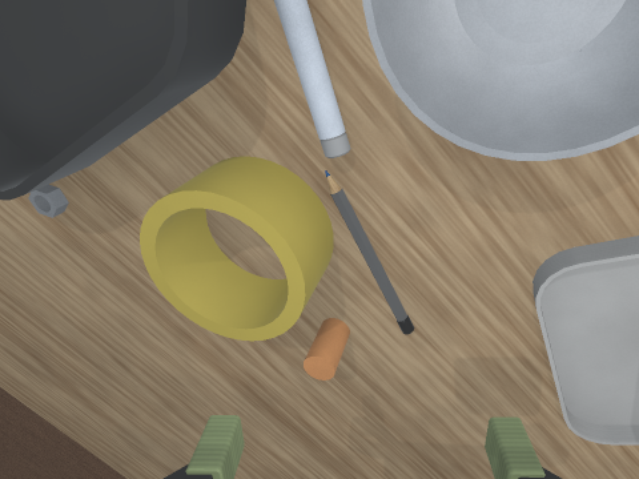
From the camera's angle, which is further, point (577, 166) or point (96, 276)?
point (96, 276)

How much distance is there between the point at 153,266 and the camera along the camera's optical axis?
9.08 inches

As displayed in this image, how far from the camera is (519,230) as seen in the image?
0.200m

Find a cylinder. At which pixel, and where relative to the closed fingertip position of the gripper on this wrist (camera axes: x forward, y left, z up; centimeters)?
[326,349], offset (12.2, 1.0, -0.6)

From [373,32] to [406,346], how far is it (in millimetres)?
195

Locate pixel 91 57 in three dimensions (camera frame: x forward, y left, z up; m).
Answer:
(0.229, 0.122, 0.098)

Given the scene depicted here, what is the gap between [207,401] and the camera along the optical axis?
0.378m

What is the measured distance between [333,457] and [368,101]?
31.0 cm

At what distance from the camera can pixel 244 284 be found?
10.55 inches

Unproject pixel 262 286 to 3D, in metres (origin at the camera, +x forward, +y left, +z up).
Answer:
(0.267, 0.036, -0.031)

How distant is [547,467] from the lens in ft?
0.922

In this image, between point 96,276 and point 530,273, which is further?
point 96,276

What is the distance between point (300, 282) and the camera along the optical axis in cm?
20.2

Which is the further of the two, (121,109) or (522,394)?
(522,394)

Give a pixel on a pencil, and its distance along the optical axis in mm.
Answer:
(369, 254), 229 mm

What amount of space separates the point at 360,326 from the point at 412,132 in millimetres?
136

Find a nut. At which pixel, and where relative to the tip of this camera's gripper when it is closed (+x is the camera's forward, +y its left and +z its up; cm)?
[48,206], offset (17.2, 20.3, 8.5)

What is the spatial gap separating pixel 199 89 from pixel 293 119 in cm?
5.4

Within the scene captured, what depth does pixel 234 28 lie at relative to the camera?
18.9cm

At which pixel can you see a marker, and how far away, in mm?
[313, 75], 183 mm

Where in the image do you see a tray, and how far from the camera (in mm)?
(625, 309), 198 mm

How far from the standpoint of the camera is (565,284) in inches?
7.98
